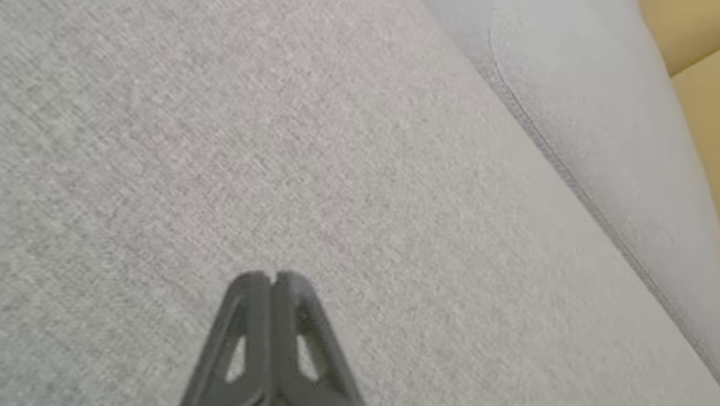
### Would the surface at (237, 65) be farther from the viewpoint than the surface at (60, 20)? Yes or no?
yes

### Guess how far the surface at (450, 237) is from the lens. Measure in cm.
25.9 cm

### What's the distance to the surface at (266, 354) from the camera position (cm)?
8.2 cm

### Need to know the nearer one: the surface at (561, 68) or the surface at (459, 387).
the surface at (459, 387)

